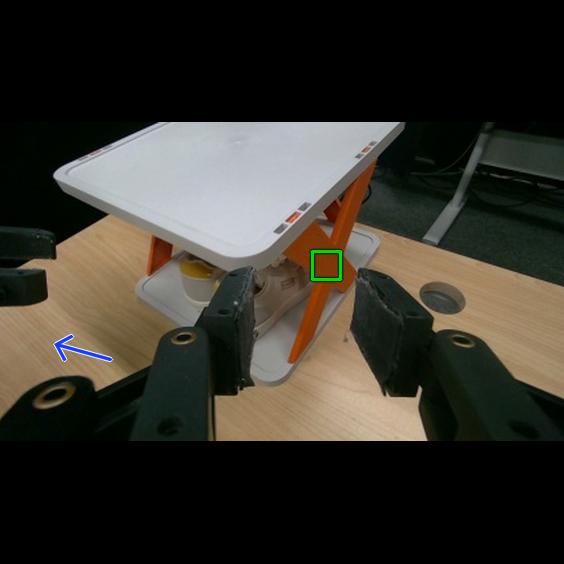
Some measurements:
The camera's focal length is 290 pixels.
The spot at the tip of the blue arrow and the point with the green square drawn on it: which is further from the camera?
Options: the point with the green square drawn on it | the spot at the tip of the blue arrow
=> the spot at the tip of the blue arrow
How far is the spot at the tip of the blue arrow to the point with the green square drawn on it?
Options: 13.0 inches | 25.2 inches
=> 13.0 inches
